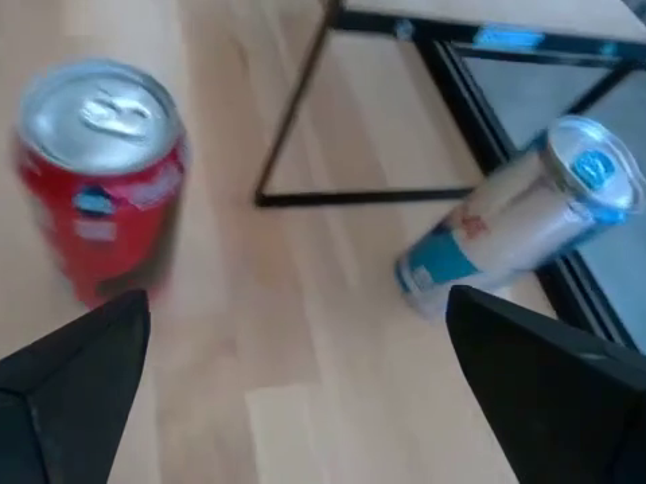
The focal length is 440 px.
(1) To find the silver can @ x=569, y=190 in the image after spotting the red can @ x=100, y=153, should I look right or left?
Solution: right
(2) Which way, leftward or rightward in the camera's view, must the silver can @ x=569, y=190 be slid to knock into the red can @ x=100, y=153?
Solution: leftward
